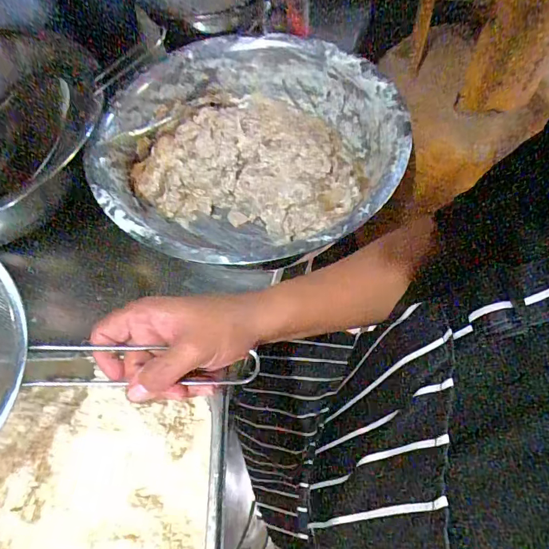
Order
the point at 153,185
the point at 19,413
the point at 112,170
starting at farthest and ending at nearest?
the point at 153,185
the point at 112,170
the point at 19,413

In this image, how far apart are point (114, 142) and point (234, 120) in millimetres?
147

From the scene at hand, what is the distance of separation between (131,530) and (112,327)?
0.599 feet

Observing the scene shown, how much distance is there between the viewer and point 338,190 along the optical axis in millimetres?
492

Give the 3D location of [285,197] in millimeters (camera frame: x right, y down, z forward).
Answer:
(13, -92, 507)

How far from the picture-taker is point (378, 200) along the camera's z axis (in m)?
0.417

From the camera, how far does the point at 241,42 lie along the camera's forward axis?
0.570 metres

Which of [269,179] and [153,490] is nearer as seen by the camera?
[153,490]

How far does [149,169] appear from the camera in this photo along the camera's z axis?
53.0 centimetres

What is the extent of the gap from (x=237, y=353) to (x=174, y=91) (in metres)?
0.408

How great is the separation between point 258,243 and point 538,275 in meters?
0.312

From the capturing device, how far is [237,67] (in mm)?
589

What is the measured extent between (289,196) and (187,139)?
0.152 m

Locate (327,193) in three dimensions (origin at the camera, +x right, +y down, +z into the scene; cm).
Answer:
(6.2, -9.5, 49.7)

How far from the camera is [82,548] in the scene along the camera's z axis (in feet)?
1.145

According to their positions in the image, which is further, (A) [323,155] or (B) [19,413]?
(A) [323,155]

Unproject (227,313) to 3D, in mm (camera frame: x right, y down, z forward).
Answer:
(-34, 29, 312)

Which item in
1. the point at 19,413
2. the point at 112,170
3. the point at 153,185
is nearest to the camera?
the point at 19,413

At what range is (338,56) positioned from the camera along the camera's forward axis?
1.746ft

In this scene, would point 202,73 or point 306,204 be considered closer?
point 306,204

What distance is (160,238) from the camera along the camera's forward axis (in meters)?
0.405

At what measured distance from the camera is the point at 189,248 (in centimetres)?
39.7

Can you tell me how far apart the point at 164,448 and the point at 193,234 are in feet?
0.869
